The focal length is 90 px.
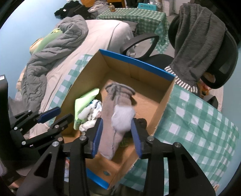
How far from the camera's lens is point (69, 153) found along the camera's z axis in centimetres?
6.9

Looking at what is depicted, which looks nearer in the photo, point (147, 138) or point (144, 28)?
point (147, 138)

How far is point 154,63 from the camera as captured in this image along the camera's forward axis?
1.801 feet

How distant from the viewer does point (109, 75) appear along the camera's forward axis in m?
0.337

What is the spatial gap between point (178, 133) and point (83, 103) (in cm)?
30.7

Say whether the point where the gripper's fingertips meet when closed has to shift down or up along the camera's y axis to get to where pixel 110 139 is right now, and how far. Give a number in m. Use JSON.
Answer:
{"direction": "down", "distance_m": 0.060}

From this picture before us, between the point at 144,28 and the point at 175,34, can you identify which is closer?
the point at 175,34

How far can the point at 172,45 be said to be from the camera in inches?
18.24

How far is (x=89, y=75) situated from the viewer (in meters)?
0.269

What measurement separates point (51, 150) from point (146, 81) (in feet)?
0.913

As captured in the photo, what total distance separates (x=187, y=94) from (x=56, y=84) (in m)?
0.983

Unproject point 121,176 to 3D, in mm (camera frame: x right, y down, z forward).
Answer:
(9, 169, 148)

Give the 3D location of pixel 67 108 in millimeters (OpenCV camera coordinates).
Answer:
(-145, 31, 246)

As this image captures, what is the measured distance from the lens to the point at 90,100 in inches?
10.69

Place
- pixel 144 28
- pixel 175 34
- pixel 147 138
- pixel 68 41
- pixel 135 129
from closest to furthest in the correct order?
1. pixel 147 138
2. pixel 135 129
3. pixel 175 34
4. pixel 68 41
5. pixel 144 28

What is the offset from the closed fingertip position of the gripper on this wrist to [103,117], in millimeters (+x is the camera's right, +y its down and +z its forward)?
(-38, 17, 119)

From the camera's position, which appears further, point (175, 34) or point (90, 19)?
point (90, 19)

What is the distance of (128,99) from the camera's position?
0.242 metres

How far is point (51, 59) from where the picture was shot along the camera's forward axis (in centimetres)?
76.9

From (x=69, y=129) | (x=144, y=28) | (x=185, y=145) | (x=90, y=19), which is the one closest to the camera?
(x=185, y=145)

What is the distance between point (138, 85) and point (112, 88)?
0.100 meters

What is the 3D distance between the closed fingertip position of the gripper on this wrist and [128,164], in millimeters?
122

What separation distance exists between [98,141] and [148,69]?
19.0 cm

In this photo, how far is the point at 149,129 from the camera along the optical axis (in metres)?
0.215

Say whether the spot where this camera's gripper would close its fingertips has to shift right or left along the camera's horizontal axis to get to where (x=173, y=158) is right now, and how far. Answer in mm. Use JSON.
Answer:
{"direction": "right", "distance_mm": 48}

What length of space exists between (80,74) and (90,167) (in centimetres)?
25.7

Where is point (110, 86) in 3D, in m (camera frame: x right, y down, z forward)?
(-0.019, -0.032, 0.263)
